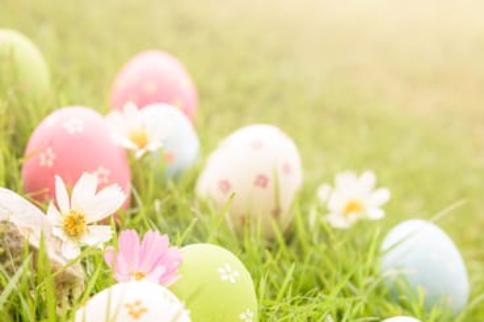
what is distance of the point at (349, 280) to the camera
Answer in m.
0.543 m
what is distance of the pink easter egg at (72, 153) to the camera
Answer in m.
0.497 m
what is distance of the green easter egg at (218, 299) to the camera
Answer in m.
0.432 m
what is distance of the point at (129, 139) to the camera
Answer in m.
0.538 m
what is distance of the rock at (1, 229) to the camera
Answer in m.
0.403 m
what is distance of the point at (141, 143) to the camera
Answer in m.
0.539 m
